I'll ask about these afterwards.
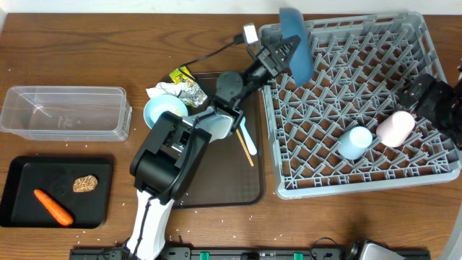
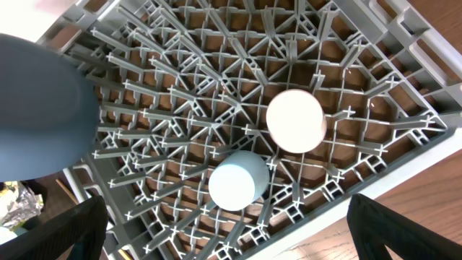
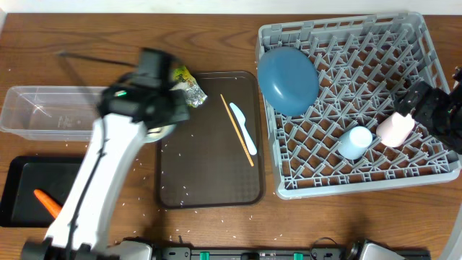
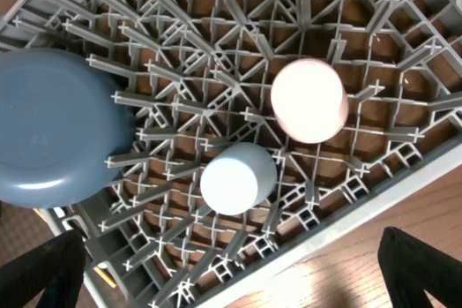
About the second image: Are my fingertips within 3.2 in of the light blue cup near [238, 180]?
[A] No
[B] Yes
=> A
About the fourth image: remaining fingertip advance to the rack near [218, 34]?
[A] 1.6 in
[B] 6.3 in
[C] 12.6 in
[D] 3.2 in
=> C
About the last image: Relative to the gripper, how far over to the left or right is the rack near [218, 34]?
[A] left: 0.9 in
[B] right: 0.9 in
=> A
